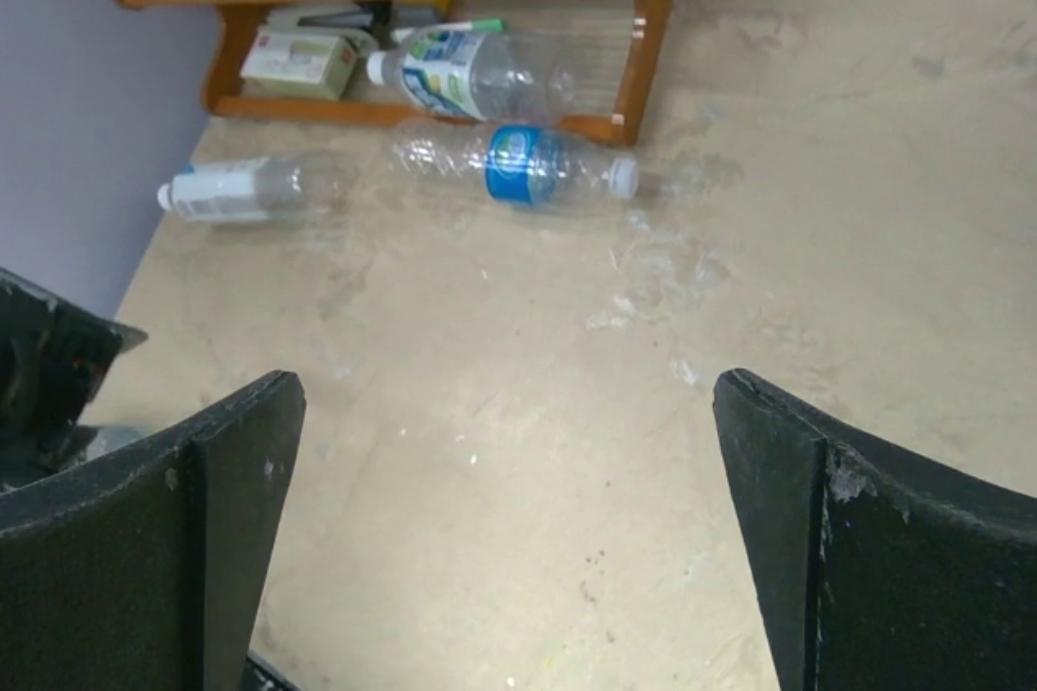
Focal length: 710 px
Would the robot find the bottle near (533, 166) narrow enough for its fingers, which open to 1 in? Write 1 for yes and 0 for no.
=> 0
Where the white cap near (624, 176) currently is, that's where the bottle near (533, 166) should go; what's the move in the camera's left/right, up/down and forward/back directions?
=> 2.8 in right, 0.4 in down and 0.6 in back.
